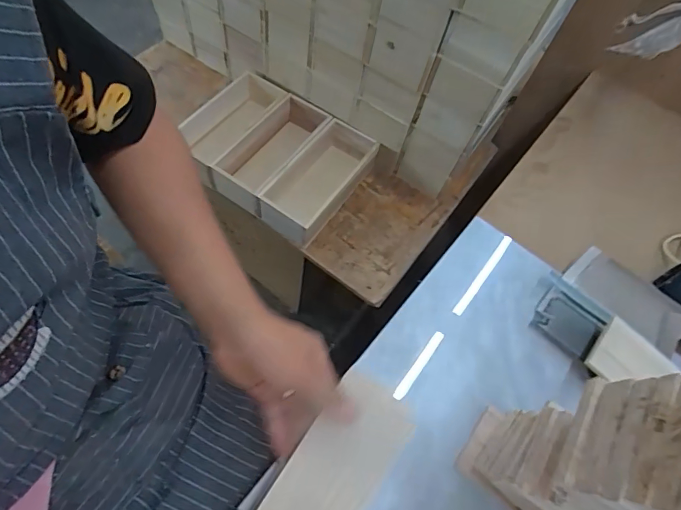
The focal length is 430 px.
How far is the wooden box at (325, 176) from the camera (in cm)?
85.2
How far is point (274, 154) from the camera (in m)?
0.832
